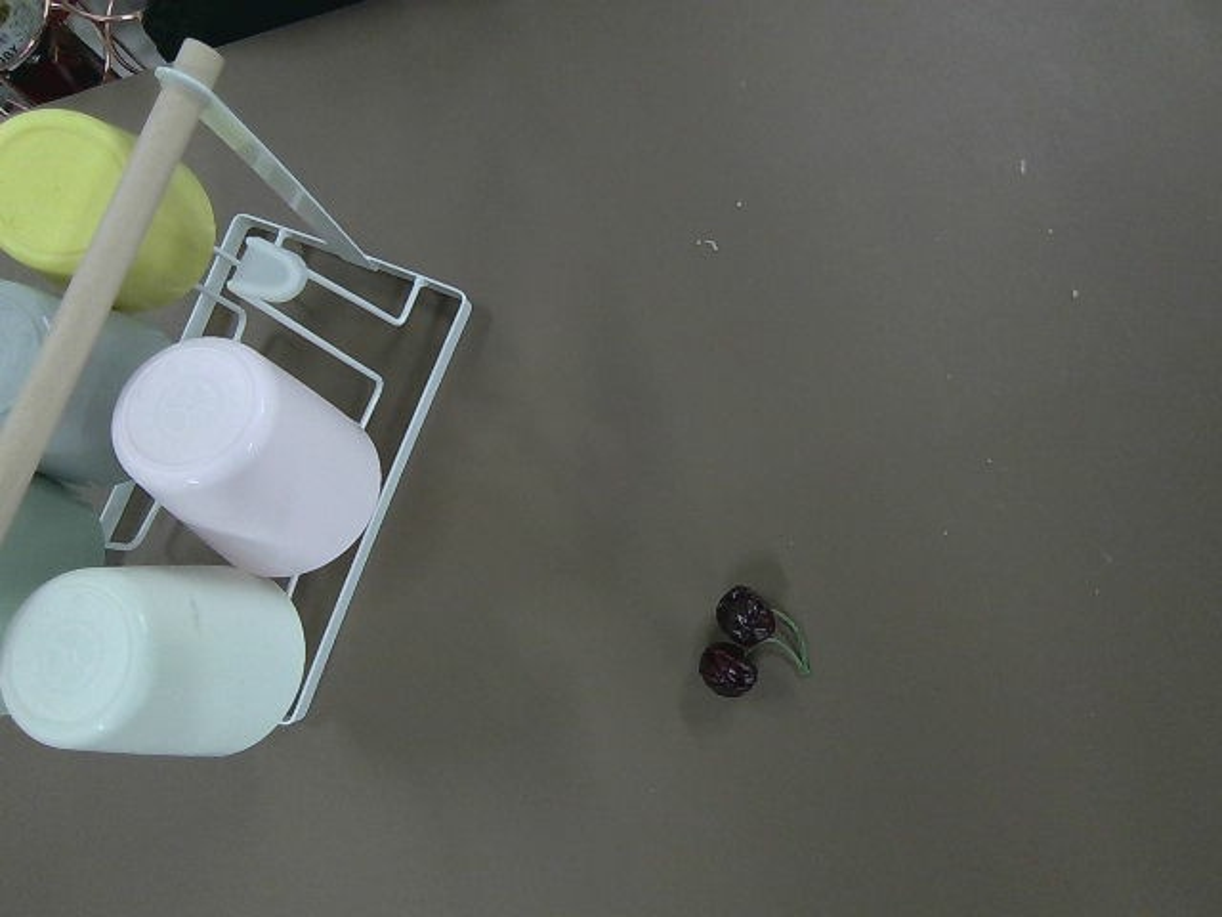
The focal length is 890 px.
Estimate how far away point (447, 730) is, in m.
0.425
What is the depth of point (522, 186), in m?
0.466
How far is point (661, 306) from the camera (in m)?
0.453
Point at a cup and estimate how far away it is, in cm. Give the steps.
Pixel: (256, 463)
Opposite edges: (136, 374), (354, 538)
Size in pixels = √((354 - 136)² + (538 - 374)²) = 273 px
Real size ≈ 9.8 cm
Depth = focal length × real size / size in pixels = 890 × 9.8 / 273 = 31.9 cm
